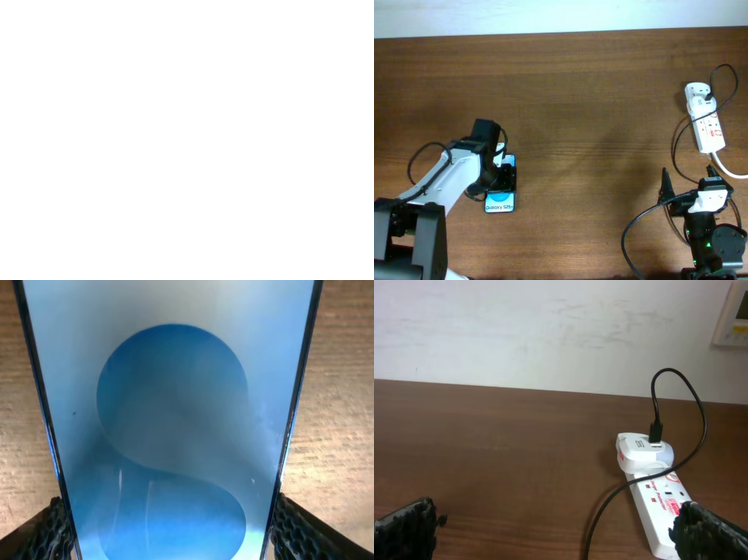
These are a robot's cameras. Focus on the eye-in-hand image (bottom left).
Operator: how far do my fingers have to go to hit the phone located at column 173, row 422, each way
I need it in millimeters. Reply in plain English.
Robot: In the end effector's own frame, reaching the phone located at column 173, row 422 takes a move of 0 mm right, 38 mm up and 0 mm back.
